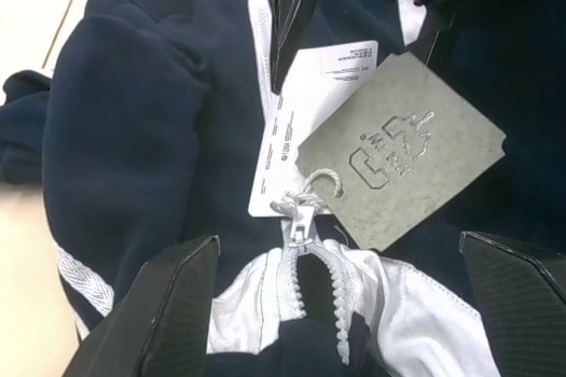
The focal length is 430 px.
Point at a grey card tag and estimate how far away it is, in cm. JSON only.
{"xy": [406, 143], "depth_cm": 18.0}
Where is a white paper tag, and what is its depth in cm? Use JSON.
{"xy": [326, 75], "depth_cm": 22.4}
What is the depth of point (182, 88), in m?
0.222
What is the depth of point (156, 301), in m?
0.067
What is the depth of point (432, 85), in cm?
18.4
